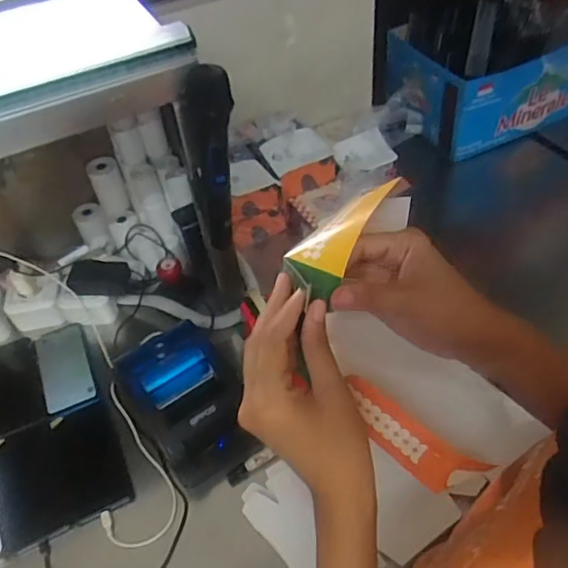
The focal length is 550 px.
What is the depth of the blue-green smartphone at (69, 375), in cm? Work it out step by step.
Opposite edges: (55, 330), (74, 409)
Actual span across the view: about 12.0 cm
Apparent span = sqrt((74 - 55)^2 + (409 - 330)^2) = 81 px
Distance = focal length * actual span / apparent span = 550 * 12.0 / 81 = 81.5 cm
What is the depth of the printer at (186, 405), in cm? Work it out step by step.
Opposite edges: (149, 337), (229, 471)
Actual span across the view: about 20.4 cm
Apparent span = sqrt((229 - 149)^2 + (471 - 337)^2) = 156 px
Distance = focal length * actual span / apparent span = 550 * 20.4 / 156 = 71.9 cm
